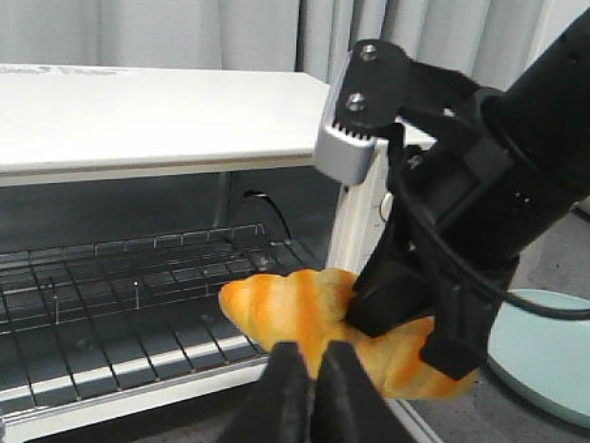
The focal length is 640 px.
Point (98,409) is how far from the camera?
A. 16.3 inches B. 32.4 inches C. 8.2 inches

A

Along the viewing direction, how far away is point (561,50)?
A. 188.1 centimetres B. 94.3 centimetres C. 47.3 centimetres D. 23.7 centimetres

D

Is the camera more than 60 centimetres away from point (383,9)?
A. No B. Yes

B

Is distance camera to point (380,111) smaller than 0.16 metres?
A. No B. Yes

A

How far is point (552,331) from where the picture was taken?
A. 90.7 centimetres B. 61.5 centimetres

B

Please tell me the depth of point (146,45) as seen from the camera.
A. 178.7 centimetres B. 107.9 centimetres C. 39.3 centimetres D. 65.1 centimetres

D

